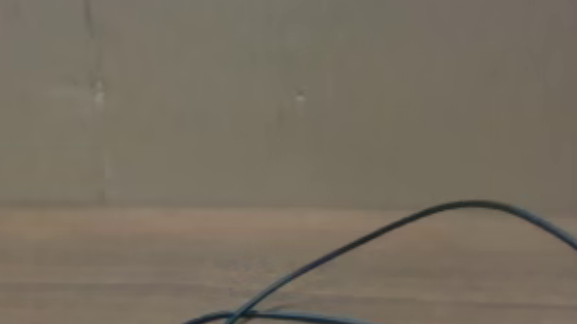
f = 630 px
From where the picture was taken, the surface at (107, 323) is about 43.4 cm away.
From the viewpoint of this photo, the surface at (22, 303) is 45.4 cm away.
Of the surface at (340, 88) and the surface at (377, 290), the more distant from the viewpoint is the surface at (340, 88).
